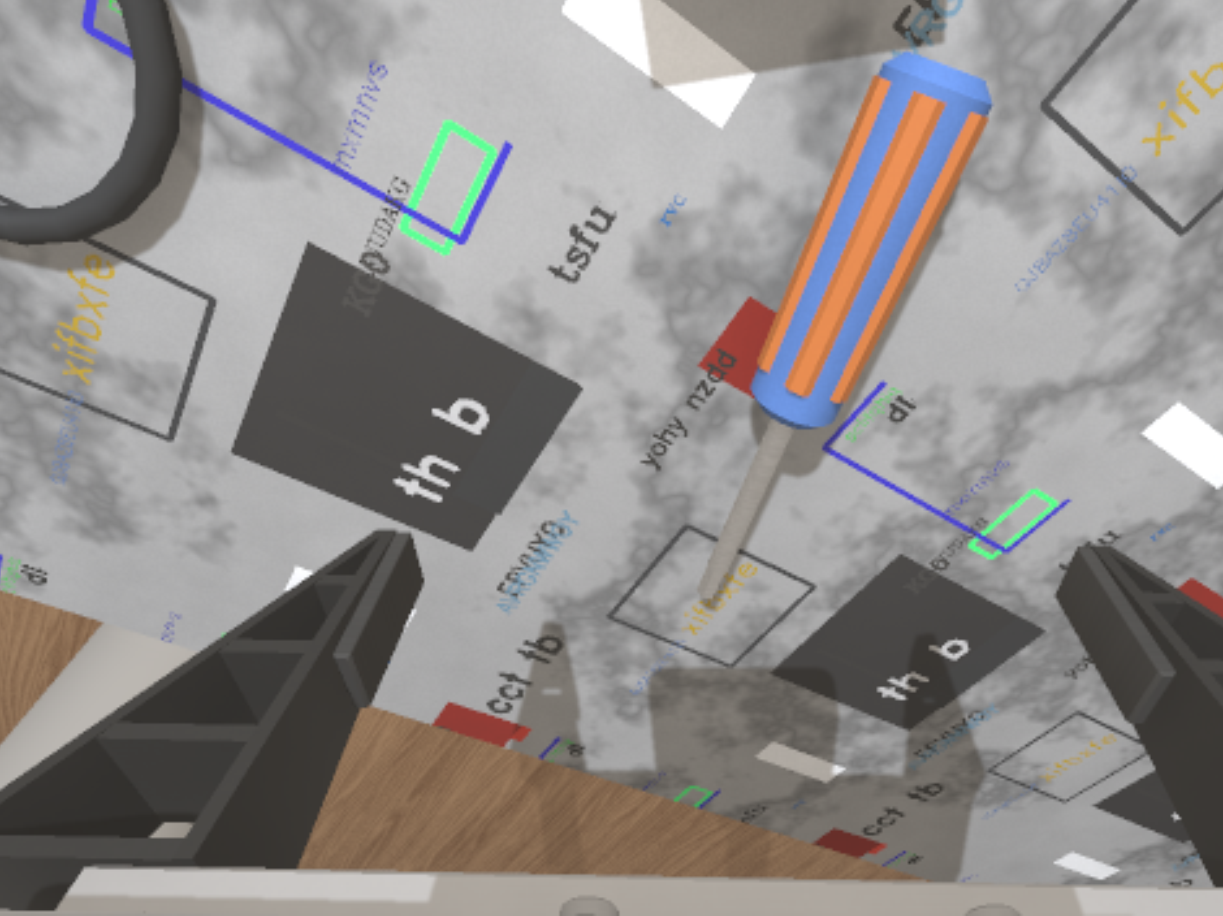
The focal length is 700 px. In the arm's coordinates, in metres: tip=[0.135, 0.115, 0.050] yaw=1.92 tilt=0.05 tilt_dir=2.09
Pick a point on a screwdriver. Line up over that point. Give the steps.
Screwdriver: at (857, 258)
Going straight down, the gripper lands at: (712, 368)
Gap right in the picture ≈ 0.024 m
Gap up in the picture ≈ 0.035 m
Picture right, in the arm's axes = (cos(yaw), sin(yaw)) = (cos(1.92), sin(1.92)) = (-0.342, 0.940)
Picture up, in the arm's axes = (-sin(yaw), cos(yaw)) = (-0.940, -0.342)
Move = gap right * picture right + gap up * picture up = 0.024 * (-0.342, 0.940) + 0.035 * (-0.940, -0.342) = (-0.041, 0.011) m
Target = tip + move = (0.135, 0.115) + (-0.041, 0.011) = (0.094, 0.126) m
Distance to move = sqrt((-0.041)^2 + 0.011^2) = 0.042 m
Lined up before the move (within 0.02 m)? 0.042 >= 0.02, so no
